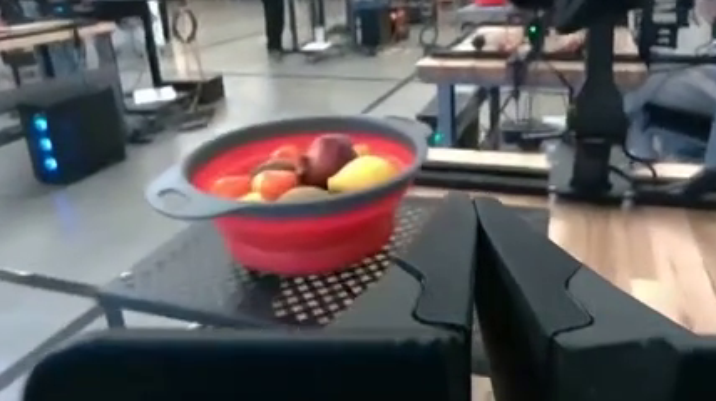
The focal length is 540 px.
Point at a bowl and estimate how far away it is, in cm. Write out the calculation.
Location: (308, 238)
Edge pixels: (146, 196), (402, 196)
Apparent span = 402 - 146 = 256 px
Physical span ≈ 17.6 cm
Depth = focal length × physical span / apparent span = 540 × 17.6 / 256 = 37.1 cm
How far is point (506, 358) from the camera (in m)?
0.081
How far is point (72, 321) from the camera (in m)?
1.990
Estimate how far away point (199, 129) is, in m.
3.971
